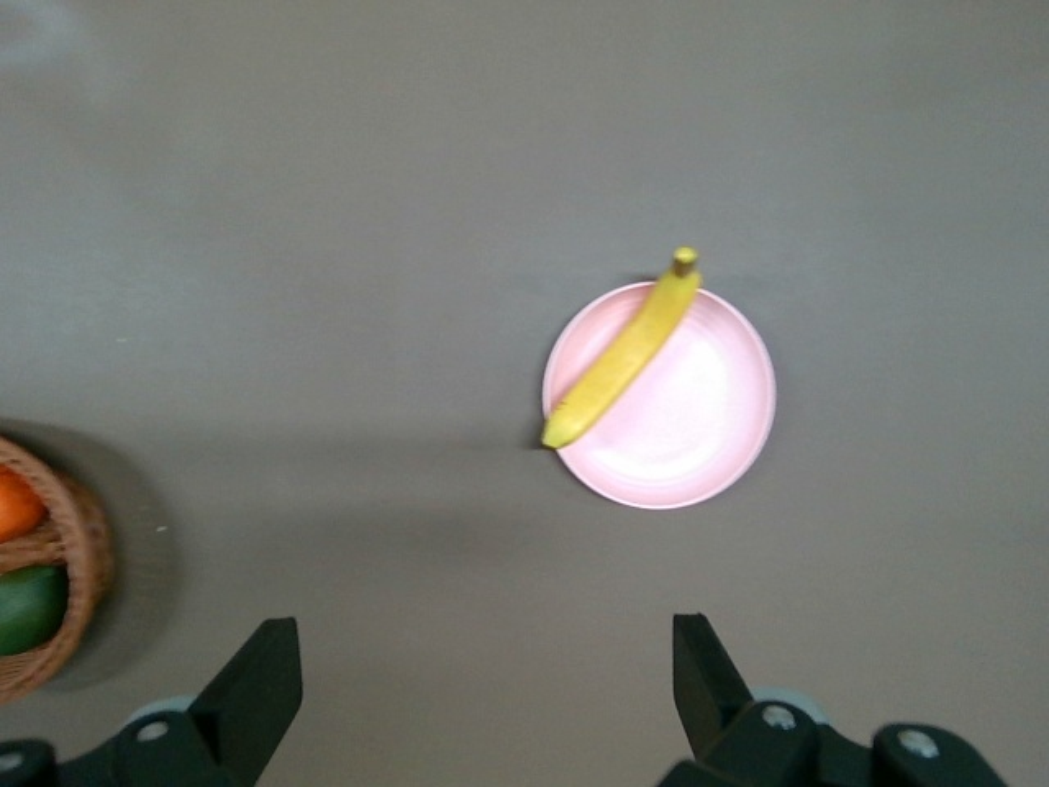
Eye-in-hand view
(1) Which arrow key, right or left, moves a cursor on this image from the banana toward the orange near column 23, row 509?
Options: left | right
Solution: left
(2) Taking x to grow rightward, would the offset dx = x_object - x_centre for the orange near column 23, row 509 be negative or positive?
Options: negative | positive
Solution: negative
